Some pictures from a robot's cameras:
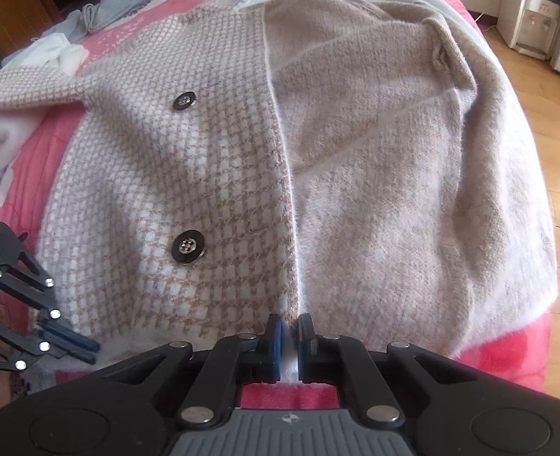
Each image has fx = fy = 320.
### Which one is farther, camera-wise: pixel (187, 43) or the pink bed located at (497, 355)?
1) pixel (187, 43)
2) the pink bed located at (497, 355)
1) pixel (187, 43)

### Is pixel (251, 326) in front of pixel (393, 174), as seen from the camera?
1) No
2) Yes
2) Yes

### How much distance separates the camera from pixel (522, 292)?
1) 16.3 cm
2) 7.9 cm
1) 16.3 cm

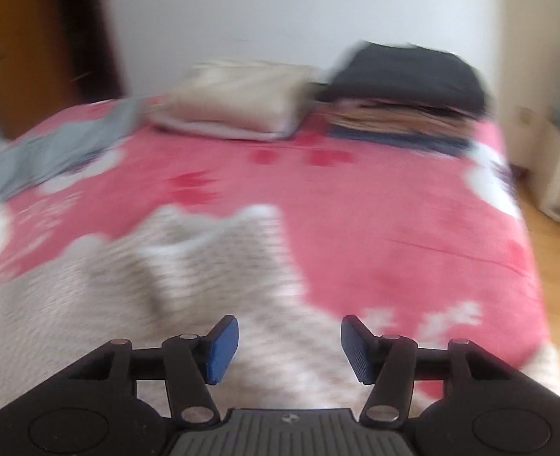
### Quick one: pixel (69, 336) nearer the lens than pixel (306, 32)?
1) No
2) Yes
2) Yes

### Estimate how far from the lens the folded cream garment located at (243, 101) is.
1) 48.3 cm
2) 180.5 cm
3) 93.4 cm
1) 48.3 cm

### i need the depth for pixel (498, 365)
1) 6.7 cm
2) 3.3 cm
1) 6.7 cm

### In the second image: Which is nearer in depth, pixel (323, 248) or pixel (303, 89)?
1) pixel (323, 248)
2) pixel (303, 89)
1) pixel (323, 248)

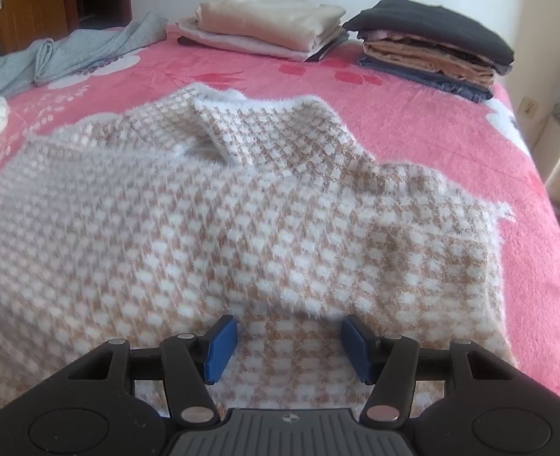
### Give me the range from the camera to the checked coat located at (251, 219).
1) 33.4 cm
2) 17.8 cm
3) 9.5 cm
2) 17.8 cm

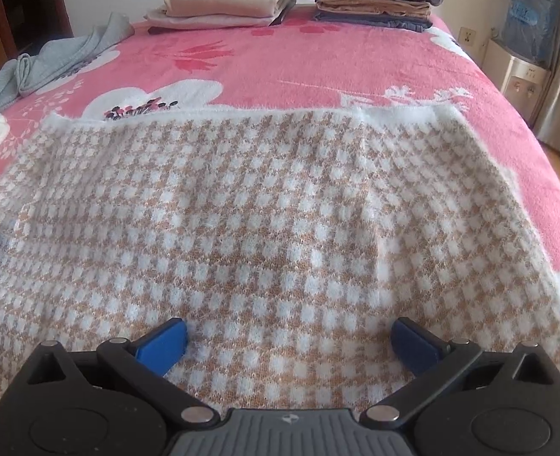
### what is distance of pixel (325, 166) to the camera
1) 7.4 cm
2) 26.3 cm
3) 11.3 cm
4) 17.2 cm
4) 17.2 cm

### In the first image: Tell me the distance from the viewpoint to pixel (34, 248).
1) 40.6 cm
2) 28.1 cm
2) 28.1 cm

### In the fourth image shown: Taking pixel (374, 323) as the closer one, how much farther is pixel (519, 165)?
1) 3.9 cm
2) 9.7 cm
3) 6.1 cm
2) 9.7 cm

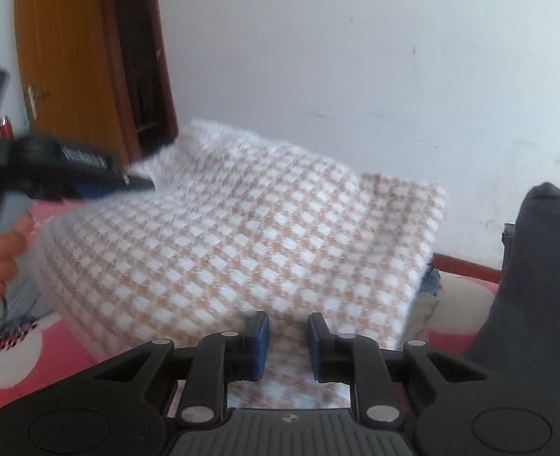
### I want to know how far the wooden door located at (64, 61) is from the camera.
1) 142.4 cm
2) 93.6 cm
1) 142.4 cm

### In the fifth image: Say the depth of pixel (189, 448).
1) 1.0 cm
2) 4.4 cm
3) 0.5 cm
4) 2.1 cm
2) 4.4 cm

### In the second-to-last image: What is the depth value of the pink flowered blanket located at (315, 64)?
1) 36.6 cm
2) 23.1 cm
1) 36.6 cm

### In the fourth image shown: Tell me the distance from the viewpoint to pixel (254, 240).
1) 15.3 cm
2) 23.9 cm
1) 15.3 cm

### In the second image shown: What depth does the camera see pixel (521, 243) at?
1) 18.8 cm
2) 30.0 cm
2) 30.0 cm

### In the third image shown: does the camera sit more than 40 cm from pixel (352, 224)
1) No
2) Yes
1) No

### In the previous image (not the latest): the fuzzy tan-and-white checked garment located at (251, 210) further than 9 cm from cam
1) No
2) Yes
2) Yes

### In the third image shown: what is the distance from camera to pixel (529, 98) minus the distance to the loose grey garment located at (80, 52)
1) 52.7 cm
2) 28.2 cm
1) 52.7 cm

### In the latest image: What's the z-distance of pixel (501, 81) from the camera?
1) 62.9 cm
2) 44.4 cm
1) 62.9 cm

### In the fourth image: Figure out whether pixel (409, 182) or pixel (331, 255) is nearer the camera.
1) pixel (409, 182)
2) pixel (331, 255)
2) pixel (331, 255)

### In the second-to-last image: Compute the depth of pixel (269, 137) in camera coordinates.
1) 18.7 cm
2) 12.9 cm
1) 18.7 cm

